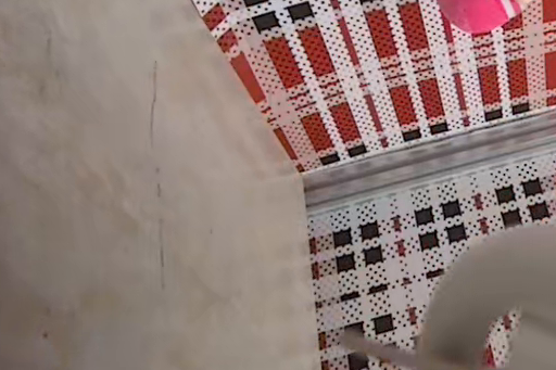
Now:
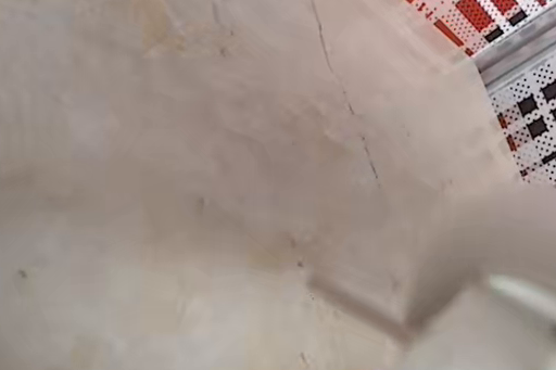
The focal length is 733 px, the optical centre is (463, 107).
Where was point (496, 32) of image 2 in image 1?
[333, 157]
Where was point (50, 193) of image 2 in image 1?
out of view
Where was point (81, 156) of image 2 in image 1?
out of view
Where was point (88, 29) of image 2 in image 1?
out of view
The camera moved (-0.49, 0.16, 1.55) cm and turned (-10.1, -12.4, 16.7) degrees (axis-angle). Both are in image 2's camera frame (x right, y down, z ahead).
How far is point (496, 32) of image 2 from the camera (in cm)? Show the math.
Same point in image 1: (333, 157)
Lens distortion: small
Corrected for the turn = (333, 157) rotated by (10.1, 12.4, -16.7) degrees = (492, 41)
Parallax in y = 41 - 32 = 9 px, too small to triangulate
Depth: about 88.3 cm
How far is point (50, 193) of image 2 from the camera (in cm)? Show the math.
Same point in image 1: out of view, so can't triangulate
Depth: about 22.8 cm
